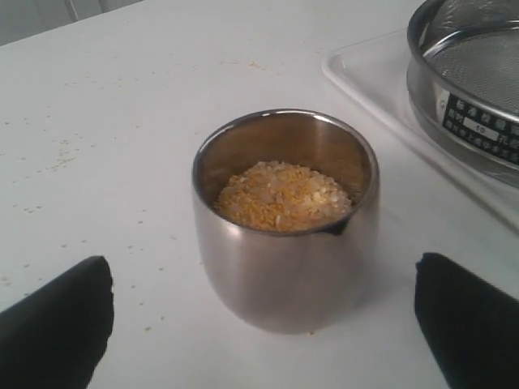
If a point cloud filter discards everything beyond a cutoff distance, which of the cup or the sieve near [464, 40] could survive while the other is cut?
The cup
Using top-left origin pixel coordinates, which of the sieve or the cup has the minimum vertical coordinate?
The sieve
To extend this photo's scene beyond the gripper, continuing away from the sieve, should I add canvas on the right or left edge?
Left
Suppose a fan blew on the sieve from the side that faces away from the centre of the picture. Which way would it get pushed, right or left?
Left
